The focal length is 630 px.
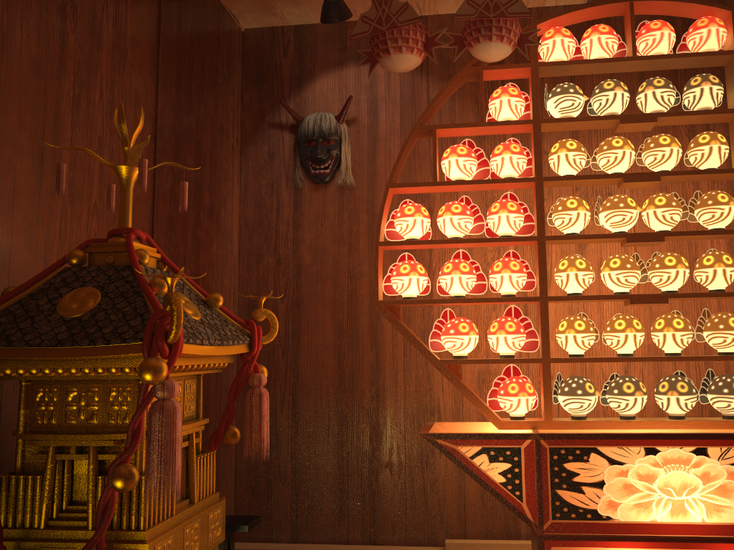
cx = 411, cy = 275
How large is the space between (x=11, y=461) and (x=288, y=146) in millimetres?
1934

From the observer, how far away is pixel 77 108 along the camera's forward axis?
1868 mm

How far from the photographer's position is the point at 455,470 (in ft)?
9.35

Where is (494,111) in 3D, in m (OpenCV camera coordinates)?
(0.32, -0.62, 2.40)

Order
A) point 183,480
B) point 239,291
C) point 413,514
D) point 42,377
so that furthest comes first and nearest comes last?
point 239,291 > point 413,514 > point 183,480 > point 42,377

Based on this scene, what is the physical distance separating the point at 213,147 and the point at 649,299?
193 cm

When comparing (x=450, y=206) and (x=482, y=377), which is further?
(x=482, y=377)

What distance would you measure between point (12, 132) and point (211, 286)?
1239 millimetres

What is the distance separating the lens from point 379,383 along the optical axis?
2933 mm

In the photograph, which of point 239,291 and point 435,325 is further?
point 239,291

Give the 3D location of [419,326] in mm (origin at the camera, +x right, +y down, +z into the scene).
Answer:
(39, 241, 2941)

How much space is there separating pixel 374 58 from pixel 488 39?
425 millimetres

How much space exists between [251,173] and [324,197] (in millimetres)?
393

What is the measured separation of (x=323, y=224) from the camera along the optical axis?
3049 millimetres

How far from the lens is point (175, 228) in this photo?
2.44 metres

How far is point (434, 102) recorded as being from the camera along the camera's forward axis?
7.89 feet

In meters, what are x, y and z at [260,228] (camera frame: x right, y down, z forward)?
(-0.73, -0.23, 3.08)

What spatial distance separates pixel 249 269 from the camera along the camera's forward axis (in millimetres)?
3066

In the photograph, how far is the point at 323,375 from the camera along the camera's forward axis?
9.73 ft

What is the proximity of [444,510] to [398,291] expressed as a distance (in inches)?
43.9

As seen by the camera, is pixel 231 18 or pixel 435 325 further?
pixel 231 18

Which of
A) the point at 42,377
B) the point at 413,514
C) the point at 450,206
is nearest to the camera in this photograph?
the point at 42,377

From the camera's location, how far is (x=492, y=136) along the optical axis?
118 inches
